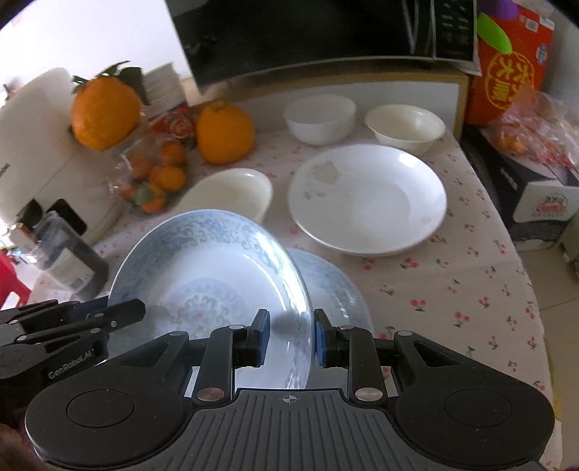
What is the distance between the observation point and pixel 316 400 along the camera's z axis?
0.056 meters

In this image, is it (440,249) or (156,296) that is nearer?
(156,296)

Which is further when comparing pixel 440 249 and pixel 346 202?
pixel 346 202

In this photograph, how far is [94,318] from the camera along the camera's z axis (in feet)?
0.463

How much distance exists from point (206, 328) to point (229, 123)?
0.311m

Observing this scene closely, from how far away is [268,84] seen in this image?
0.411 metres

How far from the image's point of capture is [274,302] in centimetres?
15.7

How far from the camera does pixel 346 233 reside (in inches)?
11.43

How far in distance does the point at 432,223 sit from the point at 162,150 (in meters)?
0.375

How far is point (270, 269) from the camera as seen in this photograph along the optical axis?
6.38 inches

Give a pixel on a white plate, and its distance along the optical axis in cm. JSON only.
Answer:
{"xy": [369, 200], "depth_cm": 31.4}

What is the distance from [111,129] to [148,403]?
0.339 meters

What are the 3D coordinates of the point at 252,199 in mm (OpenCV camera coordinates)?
(-47, -63, 331)

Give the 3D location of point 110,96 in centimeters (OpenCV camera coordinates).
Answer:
(-22.1, -19.0, 23.8)

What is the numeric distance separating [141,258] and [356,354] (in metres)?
0.172

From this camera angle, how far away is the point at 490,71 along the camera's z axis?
0.385 meters

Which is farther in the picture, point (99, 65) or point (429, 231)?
point (99, 65)

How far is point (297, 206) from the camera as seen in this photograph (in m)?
0.301
